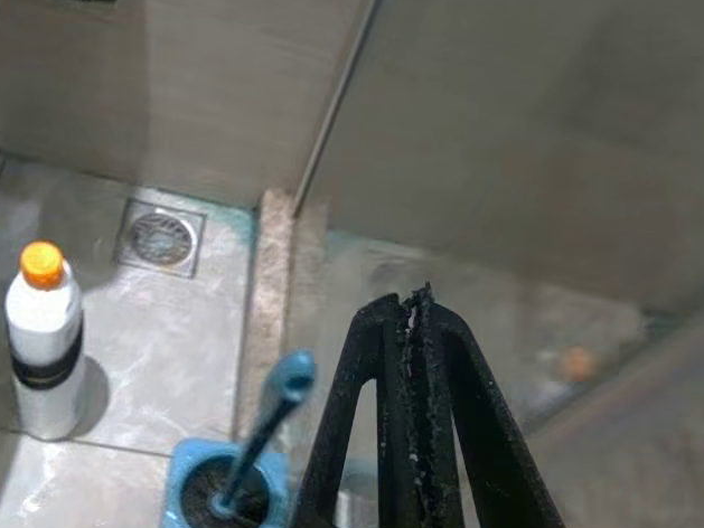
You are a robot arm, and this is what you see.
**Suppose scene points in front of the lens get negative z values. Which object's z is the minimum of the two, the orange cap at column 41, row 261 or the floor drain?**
the floor drain

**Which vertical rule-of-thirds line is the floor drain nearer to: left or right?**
left

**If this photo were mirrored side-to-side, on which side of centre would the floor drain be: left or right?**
right

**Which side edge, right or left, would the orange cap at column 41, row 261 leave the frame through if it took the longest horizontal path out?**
right

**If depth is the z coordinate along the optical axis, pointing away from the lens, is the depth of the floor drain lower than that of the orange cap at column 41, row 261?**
no

